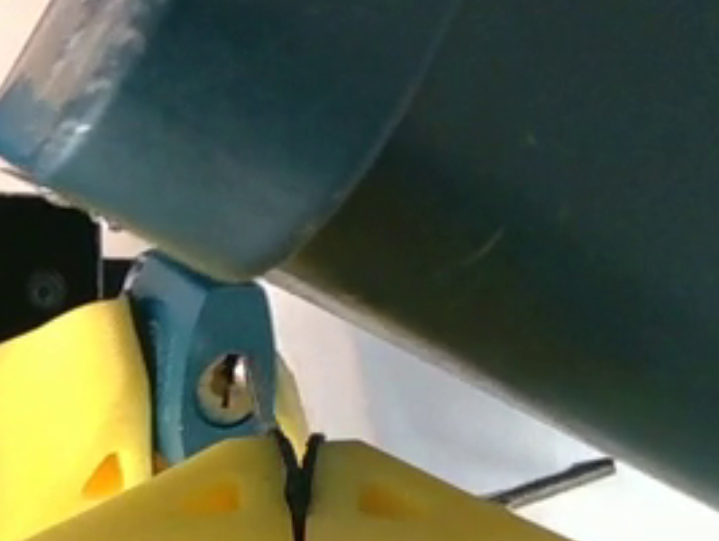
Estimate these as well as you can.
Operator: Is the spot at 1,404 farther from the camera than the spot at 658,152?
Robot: yep
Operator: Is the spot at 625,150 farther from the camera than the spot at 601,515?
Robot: nope
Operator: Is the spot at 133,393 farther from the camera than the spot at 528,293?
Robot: yep
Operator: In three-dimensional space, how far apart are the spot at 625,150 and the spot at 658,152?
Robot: roughly 0.1 inches
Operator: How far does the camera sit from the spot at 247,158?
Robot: 2.5 inches or so.
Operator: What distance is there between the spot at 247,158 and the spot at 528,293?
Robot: ~0.8 inches
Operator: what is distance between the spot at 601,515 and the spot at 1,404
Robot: 7.2 inches or so.
